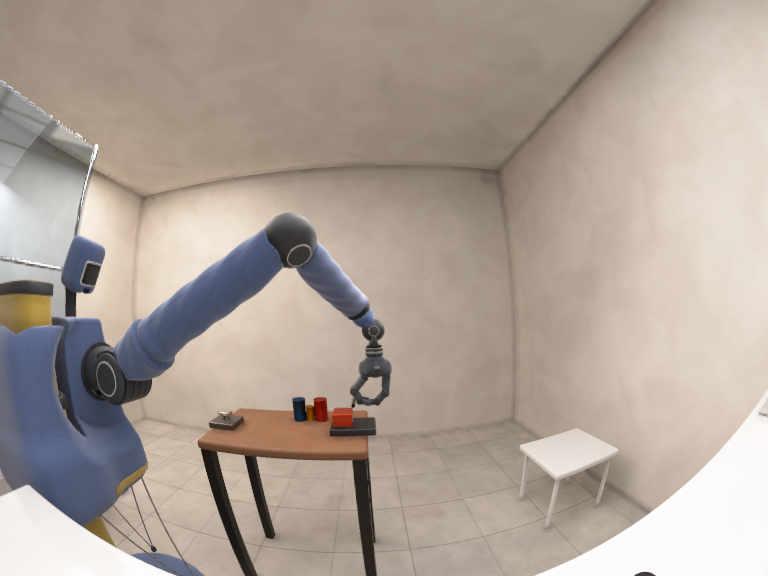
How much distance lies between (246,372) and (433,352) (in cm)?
176.4

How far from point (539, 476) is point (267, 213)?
315.5cm

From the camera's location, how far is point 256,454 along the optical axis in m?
0.765

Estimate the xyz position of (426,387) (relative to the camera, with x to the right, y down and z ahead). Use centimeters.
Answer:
(39.0, 91.3, 253.9)

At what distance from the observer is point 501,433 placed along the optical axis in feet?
7.540

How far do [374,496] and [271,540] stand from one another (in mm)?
726

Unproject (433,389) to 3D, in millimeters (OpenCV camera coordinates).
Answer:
(456, 936, 2541)

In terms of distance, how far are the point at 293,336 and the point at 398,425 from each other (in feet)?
4.169

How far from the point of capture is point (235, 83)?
1.324 metres

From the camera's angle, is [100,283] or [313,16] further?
[100,283]

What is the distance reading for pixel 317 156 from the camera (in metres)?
2.420

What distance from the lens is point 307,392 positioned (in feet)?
8.115

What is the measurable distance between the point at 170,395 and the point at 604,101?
4.433 metres

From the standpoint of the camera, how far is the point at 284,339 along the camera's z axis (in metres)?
2.501

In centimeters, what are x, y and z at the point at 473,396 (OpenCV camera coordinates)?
(85.6, 103.8, 255.5)

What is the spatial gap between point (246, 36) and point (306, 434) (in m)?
1.876

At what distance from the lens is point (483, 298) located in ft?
8.644

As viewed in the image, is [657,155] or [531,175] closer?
[657,155]

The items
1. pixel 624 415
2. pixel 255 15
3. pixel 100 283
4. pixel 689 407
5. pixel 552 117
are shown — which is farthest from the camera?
pixel 100 283

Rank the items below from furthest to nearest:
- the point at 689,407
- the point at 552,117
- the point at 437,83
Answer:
the point at 552,117, the point at 437,83, the point at 689,407

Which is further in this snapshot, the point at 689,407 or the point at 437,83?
the point at 437,83

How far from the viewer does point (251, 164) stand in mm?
2392

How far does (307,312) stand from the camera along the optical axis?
99.71 inches
